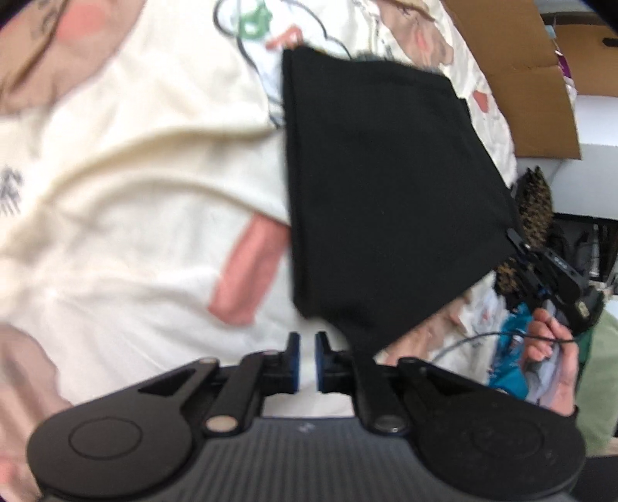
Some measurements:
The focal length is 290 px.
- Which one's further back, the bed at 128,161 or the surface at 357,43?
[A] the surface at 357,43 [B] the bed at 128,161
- A
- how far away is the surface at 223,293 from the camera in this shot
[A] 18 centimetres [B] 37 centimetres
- A
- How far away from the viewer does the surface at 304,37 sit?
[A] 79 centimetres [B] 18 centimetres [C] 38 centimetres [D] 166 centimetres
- B
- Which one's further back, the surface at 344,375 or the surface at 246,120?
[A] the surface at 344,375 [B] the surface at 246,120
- B
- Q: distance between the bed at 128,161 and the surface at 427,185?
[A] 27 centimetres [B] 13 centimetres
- A
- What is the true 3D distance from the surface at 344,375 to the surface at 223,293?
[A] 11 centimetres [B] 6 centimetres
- A
